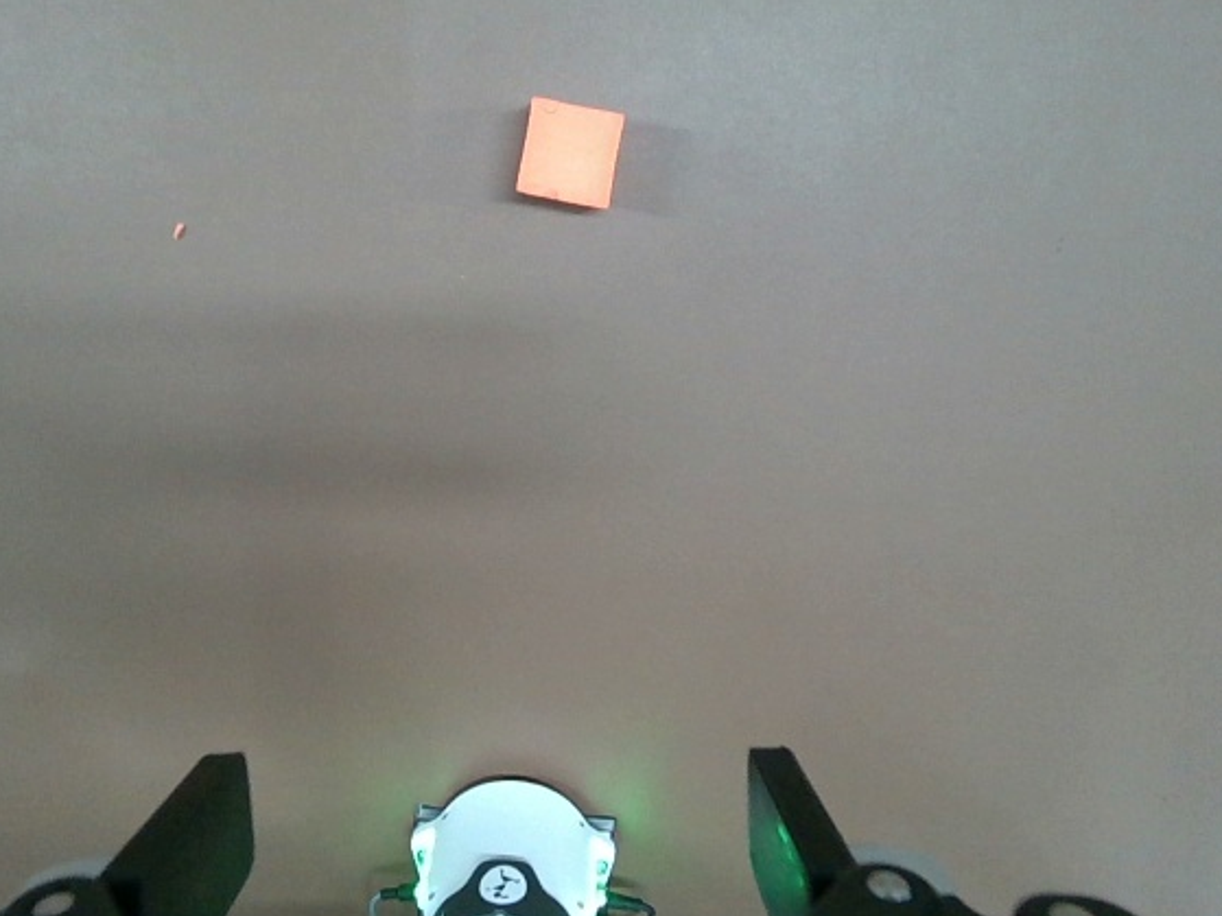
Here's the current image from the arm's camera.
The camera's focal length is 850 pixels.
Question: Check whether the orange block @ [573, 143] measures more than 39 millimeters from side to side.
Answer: Yes.

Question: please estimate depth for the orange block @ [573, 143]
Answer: About 21.7 inches.

